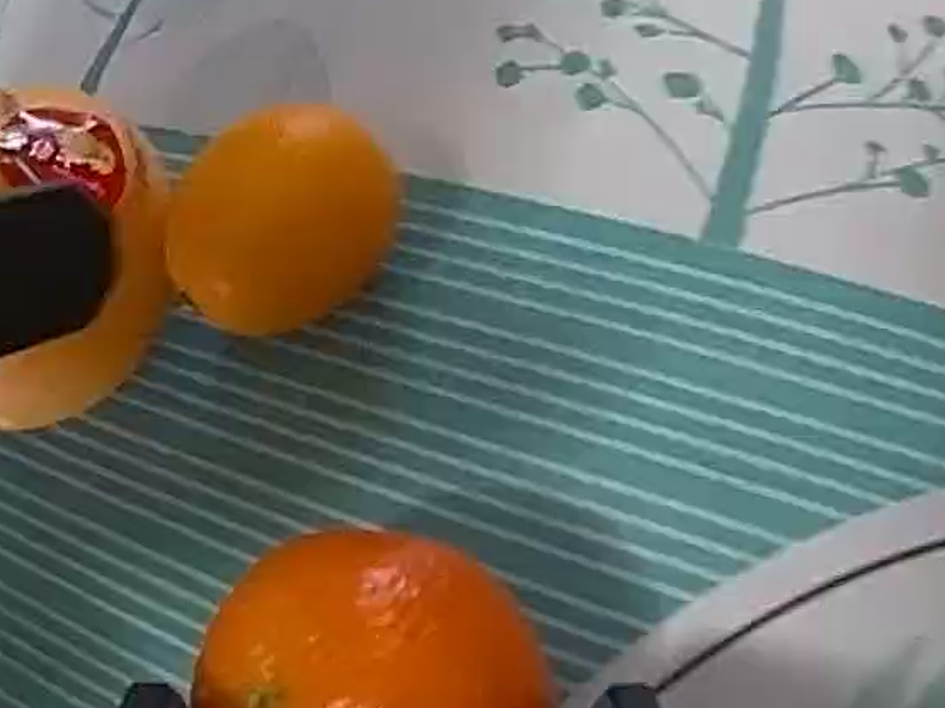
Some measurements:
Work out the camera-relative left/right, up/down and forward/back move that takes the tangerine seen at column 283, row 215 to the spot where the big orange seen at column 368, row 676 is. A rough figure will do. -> right 0 inches; down 2 inches; back 2 inches
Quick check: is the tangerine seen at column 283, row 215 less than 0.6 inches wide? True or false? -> false
